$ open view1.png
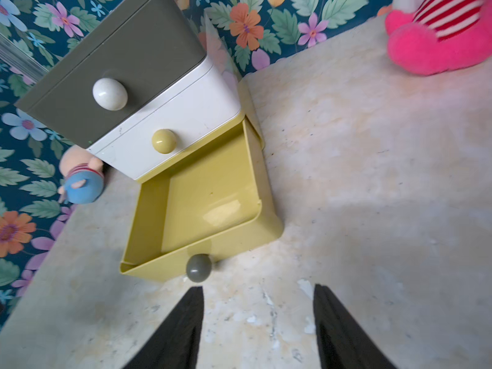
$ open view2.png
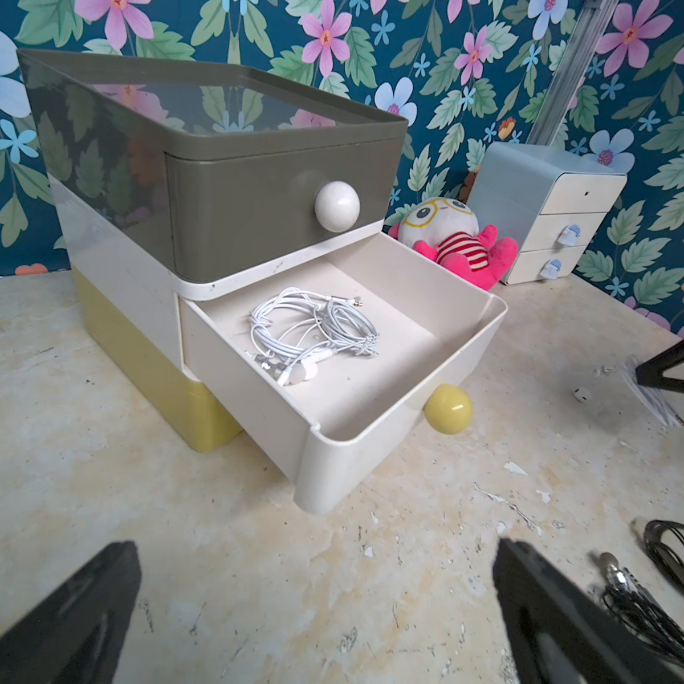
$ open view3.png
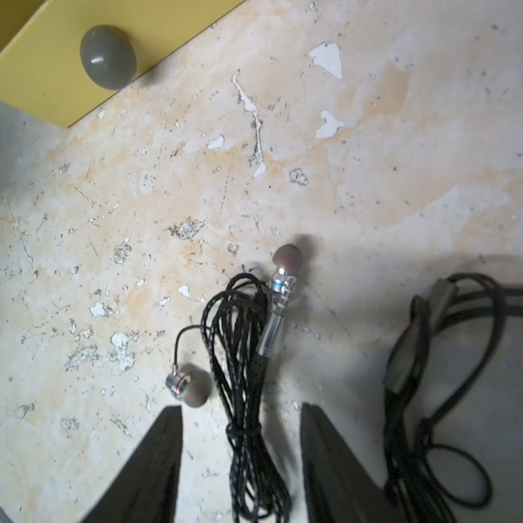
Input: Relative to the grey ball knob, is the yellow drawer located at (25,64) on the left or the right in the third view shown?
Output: left
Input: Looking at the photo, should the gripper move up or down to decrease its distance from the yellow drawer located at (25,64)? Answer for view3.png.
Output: up
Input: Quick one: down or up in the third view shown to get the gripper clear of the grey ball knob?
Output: down
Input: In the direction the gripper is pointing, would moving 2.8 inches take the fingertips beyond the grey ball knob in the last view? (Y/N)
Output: N
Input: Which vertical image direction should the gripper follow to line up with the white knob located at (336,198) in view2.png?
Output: up
